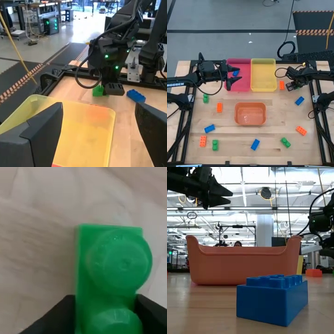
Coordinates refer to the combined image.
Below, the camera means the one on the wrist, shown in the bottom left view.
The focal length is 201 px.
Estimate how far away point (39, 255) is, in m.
0.108
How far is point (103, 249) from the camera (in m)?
0.079
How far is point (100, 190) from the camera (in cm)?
10.8
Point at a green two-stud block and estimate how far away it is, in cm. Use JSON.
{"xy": [111, 289], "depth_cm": 8.2}
